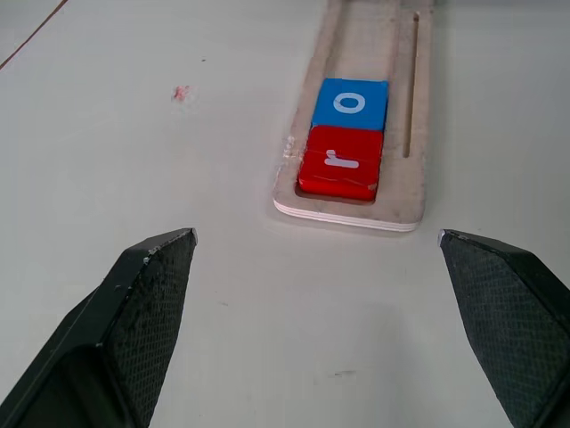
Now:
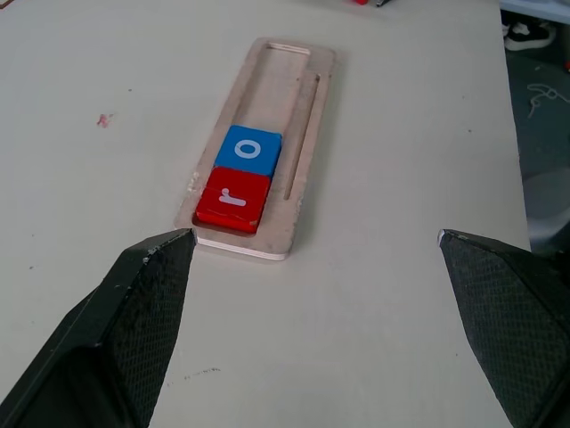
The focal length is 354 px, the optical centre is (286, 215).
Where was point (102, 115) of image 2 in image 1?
[178, 87]
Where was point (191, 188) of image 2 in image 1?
[288, 154]
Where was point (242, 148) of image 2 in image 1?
[342, 102]
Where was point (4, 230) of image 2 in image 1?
[90, 219]
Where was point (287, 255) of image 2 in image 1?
[419, 223]
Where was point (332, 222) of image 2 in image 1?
[466, 181]
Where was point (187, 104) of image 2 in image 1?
[267, 65]
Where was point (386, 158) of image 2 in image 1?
[524, 97]
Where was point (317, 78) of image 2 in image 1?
[416, 16]
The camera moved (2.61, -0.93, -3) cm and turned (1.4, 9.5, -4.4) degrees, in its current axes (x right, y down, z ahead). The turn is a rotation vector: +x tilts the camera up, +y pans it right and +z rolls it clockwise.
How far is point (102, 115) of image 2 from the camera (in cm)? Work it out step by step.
Same point in image 1: (178, 87)
Lens distortion: small
Corrected for the turn = (178, 87) rotated by (-1.4, -9.5, 4.4) degrees = (122, 78)
Shift in y = 78 − 115 = -37 px
Pixels from centre = 78 − 215 = -137 px
Depth = (focal length × move down − pixels from centre × move ahead) ÷ shift = (354 × (-0.93) − (-137) × (-3)) ÷ (-37) = (-329.22 − 411) ÷ (-37) = -740.22 ÷ (-37) = 20.0 cm
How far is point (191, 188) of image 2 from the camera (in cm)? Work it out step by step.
Same point in image 1: (288, 154)
Lens distortion: small
Corrected for the turn = (288, 154) rotated by (-1.4, -9.5, 4.4) degrees = (233, 160)
Shift in x = 233 − 191 = 42 px
Pixels from centre = 233 − 286 = -53 px
Depth = (focal length × move right − pixels from centre × move ahead) ÷ shift = (354 × 2.61 − (-53) × (-3)) ÷ 42 = (923.94 − 159) ÷ 42 = 764.94 ÷ 42 = 18.2 cm
